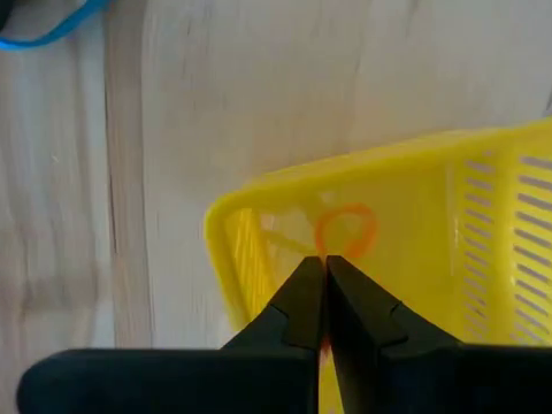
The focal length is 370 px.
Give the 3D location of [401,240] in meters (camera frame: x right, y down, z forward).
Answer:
(0.056, 0.015, 0.162)

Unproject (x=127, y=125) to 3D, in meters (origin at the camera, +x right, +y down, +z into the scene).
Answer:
(-0.051, -0.028, 0.131)

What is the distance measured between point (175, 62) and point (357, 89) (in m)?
0.066

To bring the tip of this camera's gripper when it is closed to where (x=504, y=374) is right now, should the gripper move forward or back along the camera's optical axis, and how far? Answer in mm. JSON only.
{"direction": "back", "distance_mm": 74}

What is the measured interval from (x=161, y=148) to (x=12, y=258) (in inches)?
2.73

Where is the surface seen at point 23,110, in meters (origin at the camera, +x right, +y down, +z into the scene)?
(-0.083, -0.031, 0.125)

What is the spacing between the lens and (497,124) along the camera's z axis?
0.507ft

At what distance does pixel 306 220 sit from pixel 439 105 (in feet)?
0.233

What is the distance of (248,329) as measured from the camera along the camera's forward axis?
0.210ft

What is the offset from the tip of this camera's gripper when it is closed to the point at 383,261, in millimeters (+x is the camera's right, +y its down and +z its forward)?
(33, 4, 55)

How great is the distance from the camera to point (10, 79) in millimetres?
121

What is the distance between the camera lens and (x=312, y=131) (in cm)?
14.3

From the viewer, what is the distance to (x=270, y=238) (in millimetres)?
151

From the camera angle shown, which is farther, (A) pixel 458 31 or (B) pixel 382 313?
(A) pixel 458 31

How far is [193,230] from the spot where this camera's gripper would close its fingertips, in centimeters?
6.2

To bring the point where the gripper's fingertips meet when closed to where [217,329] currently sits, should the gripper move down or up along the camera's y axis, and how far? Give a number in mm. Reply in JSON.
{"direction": "down", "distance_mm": 34}

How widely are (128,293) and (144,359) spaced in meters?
0.129

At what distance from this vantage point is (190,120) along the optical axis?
134 mm

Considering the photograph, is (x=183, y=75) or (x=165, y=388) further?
(x=183, y=75)

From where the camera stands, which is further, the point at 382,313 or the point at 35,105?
the point at 35,105

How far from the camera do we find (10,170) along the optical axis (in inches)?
5.12

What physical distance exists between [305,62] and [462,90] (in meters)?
0.066

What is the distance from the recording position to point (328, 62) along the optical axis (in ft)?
0.442

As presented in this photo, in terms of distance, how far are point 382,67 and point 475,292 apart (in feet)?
0.355

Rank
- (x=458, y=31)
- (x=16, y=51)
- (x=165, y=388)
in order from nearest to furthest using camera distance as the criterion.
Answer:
(x=165, y=388) → (x=16, y=51) → (x=458, y=31)

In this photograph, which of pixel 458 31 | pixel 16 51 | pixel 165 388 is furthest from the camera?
pixel 458 31

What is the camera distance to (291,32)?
0.129 meters
